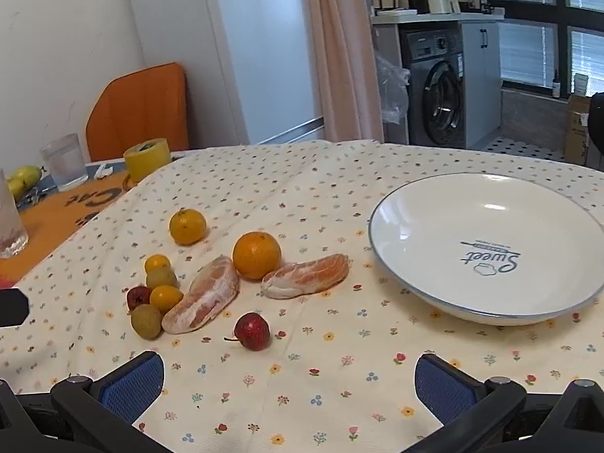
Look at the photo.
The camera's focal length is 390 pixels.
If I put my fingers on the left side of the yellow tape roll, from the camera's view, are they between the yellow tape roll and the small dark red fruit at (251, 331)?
no

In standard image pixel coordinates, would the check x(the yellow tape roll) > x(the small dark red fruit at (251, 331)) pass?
no

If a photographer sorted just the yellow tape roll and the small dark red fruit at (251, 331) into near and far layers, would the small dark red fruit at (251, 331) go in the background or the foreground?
the foreground

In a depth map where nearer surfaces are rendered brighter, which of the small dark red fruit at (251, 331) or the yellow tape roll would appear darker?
the yellow tape roll

